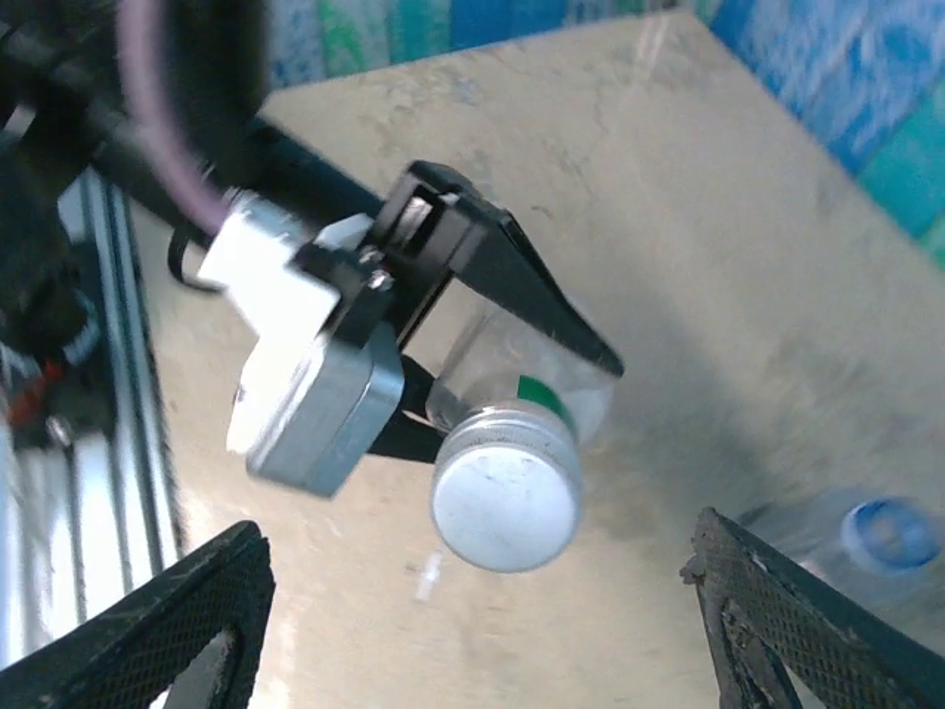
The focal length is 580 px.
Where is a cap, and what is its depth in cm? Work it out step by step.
Position in the image: (507, 479)
Opposite edges: (506, 406), (506, 572)
Size in pixels = 572 - 406 = 166 px
Real size: about 4.3 cm
Distance from the camera = focal length * real size / size in pixels = 580 * 4.3 / 166 = 15.0 cm
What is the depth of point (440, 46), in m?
0.741
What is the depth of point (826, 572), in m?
0.269
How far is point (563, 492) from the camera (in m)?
0.142
